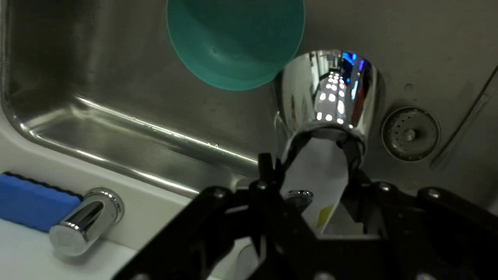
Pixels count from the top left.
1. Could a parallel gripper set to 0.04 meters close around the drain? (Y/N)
N
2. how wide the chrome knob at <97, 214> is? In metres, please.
0.041
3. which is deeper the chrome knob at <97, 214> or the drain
drain
